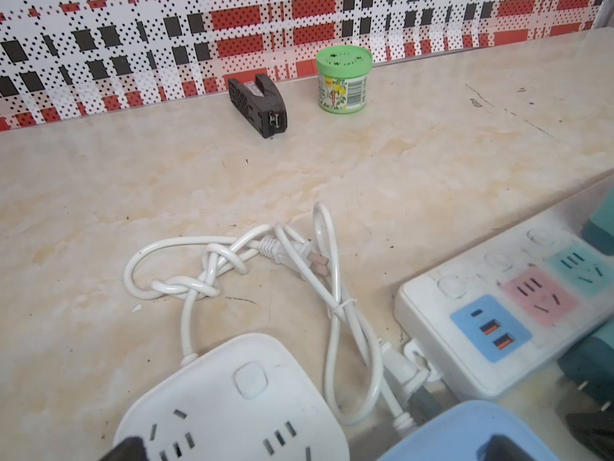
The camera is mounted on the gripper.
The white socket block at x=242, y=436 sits 3.4 in from the gripper's fingertips.
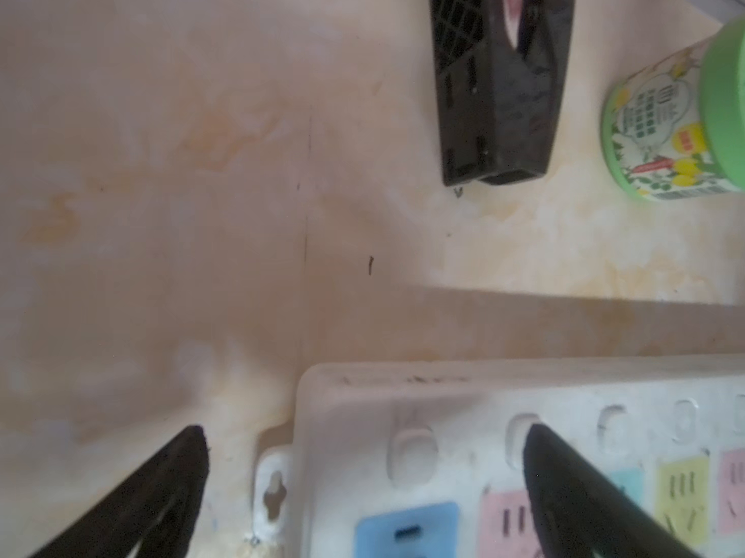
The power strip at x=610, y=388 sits 4.1 in from the gripper's fingertips.
